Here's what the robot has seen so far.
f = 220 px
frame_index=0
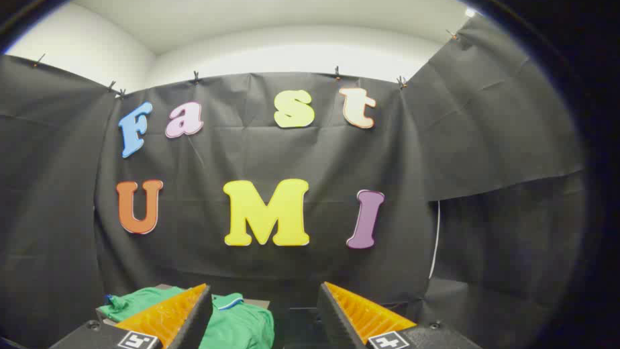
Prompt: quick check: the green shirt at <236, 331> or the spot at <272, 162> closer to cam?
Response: The green shirt at <236, 331>

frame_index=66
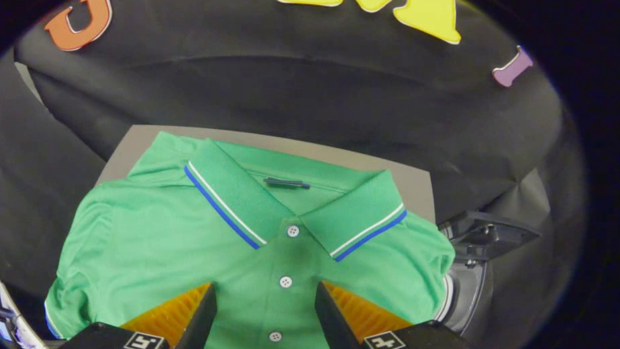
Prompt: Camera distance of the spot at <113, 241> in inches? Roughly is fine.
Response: About 5 in

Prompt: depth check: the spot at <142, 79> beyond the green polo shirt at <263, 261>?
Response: Yes

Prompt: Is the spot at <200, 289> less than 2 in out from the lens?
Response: No

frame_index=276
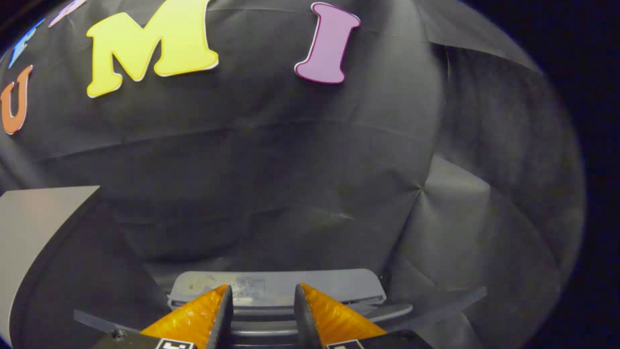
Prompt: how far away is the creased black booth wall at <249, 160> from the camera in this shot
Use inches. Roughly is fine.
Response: About 23 in

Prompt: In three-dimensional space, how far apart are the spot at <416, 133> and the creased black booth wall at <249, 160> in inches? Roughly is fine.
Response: About 19 in

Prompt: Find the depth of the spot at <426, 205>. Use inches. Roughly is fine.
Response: About 24 in

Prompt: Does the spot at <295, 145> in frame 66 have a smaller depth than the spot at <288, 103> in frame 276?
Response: Yes

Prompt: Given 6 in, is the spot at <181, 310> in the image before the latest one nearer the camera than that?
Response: Yes

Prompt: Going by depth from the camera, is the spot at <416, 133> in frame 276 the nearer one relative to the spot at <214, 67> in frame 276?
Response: No

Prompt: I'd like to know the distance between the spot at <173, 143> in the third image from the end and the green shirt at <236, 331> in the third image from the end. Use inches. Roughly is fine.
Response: About 38 in

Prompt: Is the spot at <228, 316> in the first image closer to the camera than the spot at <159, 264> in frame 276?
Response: Yes

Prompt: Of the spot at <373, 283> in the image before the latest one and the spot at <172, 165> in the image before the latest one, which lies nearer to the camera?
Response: The spot at <373, 283> in the image before the latest one

